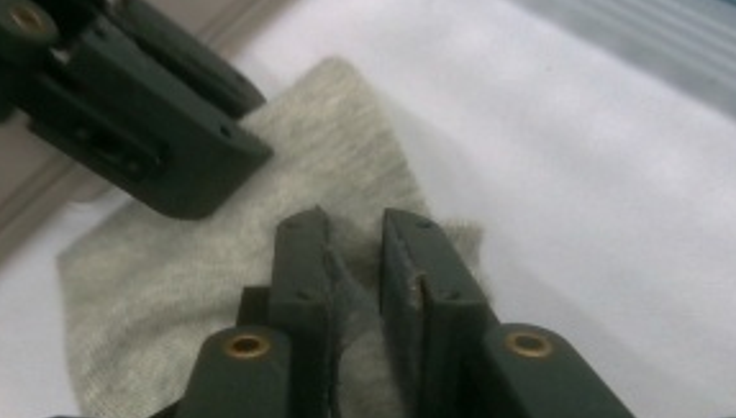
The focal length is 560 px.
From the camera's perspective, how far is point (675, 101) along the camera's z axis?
0.497 feet

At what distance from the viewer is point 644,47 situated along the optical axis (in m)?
0.160

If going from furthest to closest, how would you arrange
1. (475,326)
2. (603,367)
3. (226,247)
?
1. (603,367)
2. (226,247)
3. (475,326)

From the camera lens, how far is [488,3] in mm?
170

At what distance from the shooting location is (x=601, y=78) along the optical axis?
0.156 m

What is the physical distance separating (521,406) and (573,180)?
93mm

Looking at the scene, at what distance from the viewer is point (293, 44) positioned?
0.165m

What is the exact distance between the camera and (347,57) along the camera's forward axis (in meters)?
0.163

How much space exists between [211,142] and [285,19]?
0.278 ft

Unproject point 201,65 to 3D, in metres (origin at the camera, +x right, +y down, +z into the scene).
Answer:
(-0.035, -0.030, 0.115)

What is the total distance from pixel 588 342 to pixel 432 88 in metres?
0.075

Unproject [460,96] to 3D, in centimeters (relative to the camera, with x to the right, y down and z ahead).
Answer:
(2.4, -3.0, 15.5)

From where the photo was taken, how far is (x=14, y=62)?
0.078 metres

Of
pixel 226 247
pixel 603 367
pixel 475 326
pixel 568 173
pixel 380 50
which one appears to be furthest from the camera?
pixel 380 50

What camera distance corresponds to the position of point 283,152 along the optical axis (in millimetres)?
96

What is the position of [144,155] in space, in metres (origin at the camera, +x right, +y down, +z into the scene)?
(-0.040, -0.010, 0.096)

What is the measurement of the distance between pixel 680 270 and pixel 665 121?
0.131 feet

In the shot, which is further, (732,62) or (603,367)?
(732,62)

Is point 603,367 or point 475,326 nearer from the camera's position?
point 475,326

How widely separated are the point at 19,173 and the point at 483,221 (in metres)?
0.127

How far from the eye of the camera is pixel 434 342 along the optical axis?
0.239 feet

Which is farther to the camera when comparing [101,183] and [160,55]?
[101,183]

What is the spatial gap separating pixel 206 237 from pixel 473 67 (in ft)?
0.314
